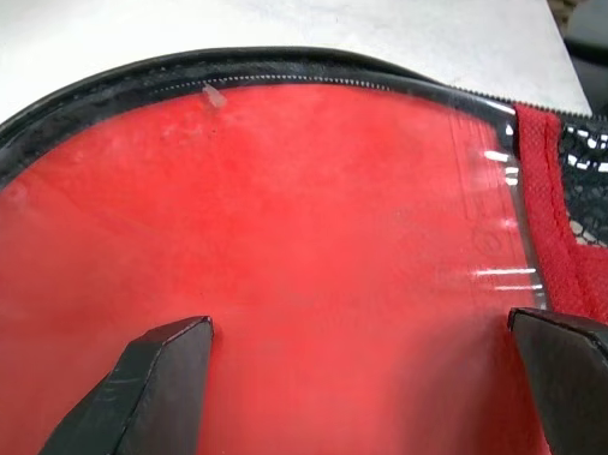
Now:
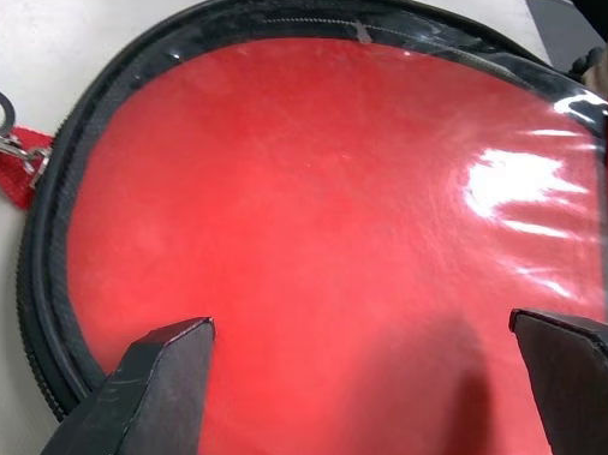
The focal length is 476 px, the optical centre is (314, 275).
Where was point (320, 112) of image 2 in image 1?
[293, 246]
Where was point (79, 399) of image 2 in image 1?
on the gripper
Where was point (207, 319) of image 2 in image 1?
on the gripper
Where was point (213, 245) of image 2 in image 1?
out of view
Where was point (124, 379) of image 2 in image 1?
on the gripper
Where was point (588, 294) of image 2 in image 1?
out of view
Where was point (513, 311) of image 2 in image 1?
on the gripper
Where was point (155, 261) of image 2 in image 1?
out of view
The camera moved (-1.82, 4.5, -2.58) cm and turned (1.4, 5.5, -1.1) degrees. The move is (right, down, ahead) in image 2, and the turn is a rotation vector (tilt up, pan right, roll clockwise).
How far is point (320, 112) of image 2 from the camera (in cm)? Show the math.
Same point in image 1: (293, 246)
Lens distortion: small
Corrected for the turn = (293, 246) rotated by (-1.4, -5.5, 1.1) degrees = (247, 257)
Disparity in y = 257 - 112 = 145 px
Pixels from centre = 257 - 275 = -18 px
Depth = (focal length * move down - pixels from centre * move ahead) / disparity = (476 * 4.5 - (-18) * (-2.58)) / 145 = (2142 - 46.44) / 145 = 2095.56 / 145 = 14.5 cm
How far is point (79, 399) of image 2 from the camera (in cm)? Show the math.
Same point in image 1: it moves with the camera, so can't triangulate
Depth: about 8.4 cm
